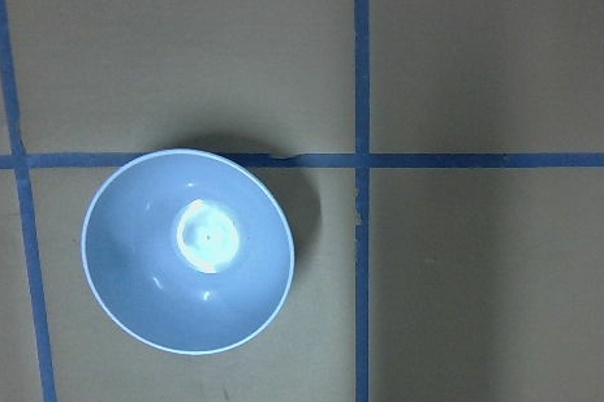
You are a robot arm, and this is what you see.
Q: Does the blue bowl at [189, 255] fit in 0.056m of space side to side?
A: Nope
